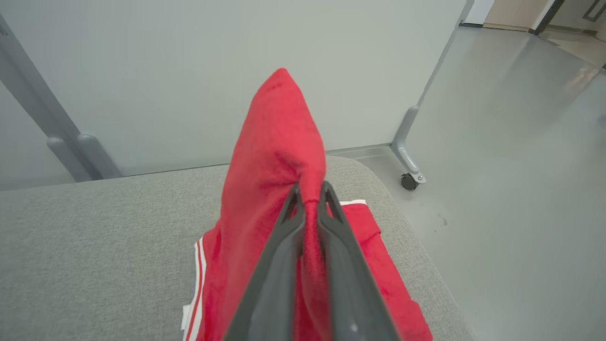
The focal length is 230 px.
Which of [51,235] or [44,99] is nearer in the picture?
[51,235]

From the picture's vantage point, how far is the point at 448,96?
146.6 centimetres

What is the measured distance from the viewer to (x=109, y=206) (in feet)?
0.941

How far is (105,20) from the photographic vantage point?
1.257 feet

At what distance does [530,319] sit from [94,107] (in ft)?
3.794

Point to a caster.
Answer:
[409, 180]

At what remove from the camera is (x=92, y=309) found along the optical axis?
207 mm

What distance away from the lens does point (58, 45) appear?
385mm

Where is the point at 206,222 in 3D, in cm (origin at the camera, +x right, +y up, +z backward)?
(-11.4, -6.3, -28.2)

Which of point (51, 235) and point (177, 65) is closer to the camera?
point (51, 235)

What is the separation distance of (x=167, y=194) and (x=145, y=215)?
1.47 inches

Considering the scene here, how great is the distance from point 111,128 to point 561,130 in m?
2.041

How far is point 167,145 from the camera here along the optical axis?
23.66 inches

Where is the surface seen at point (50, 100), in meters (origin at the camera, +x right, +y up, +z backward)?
(-0.497, 0.141, -0.441)

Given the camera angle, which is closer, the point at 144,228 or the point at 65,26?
the point at 144,228

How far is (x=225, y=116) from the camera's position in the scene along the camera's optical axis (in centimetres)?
59.5

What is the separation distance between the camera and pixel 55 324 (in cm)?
19.5

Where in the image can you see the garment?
(277,151)

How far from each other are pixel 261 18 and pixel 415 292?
20.27 inches
